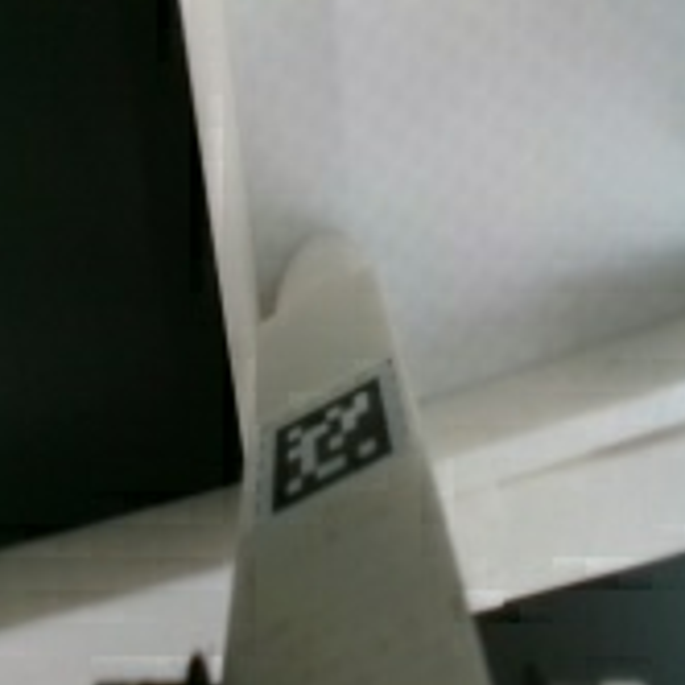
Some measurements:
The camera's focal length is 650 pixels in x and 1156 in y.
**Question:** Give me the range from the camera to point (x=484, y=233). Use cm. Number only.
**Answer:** 19.6

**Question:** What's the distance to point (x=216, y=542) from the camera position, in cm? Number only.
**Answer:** 19.0

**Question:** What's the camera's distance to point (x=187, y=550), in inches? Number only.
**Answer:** 7.5

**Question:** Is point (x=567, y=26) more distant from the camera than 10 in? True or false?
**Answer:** false

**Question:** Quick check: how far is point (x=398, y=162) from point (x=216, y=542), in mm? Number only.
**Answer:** 82

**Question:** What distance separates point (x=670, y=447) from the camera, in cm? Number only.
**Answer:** 18.4

